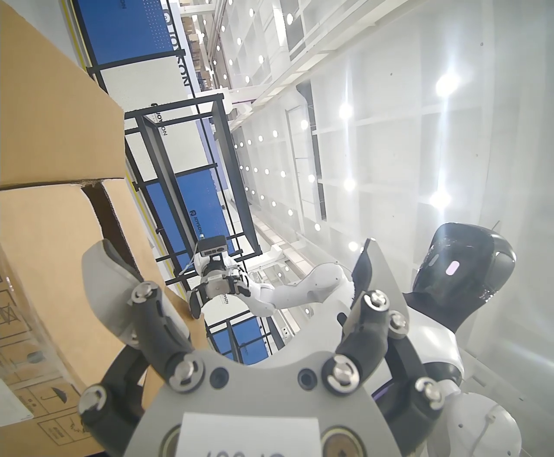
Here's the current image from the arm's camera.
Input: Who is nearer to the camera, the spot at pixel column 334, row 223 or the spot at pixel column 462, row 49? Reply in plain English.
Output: The nearer to the camera, of the spot at pixel column 334, row 223 and the spot at pixel column 462, row 49, is the spot at pixel column 462, row 49.
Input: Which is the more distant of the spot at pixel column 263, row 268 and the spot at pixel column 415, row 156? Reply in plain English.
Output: Checking the spot at pixel column 263, row 268 against the spot at pixel column 415, row 156, the farther from the camera turns out to be the spot at pixel column 263, row 268.
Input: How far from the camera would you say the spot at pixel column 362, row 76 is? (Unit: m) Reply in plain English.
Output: In this image, the depth of the spot at pixel column 362, row 76 is roughly 3.85 meters.
